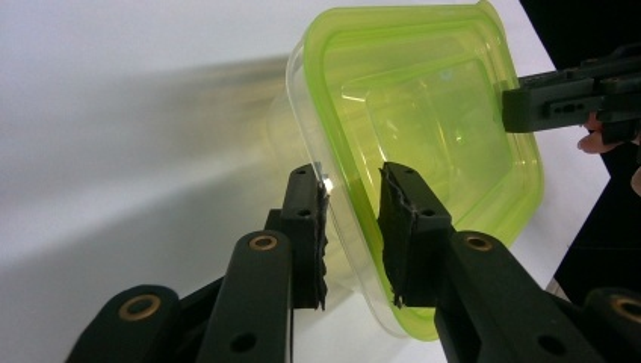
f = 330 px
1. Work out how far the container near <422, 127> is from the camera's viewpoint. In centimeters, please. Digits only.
17
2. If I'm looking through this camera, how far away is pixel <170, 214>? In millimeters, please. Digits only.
117
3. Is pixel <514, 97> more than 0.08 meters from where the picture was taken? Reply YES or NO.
YES.
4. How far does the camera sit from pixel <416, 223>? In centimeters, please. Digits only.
8
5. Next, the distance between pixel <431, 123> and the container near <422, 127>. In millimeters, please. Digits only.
7
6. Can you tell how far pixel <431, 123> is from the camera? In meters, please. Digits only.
0.17
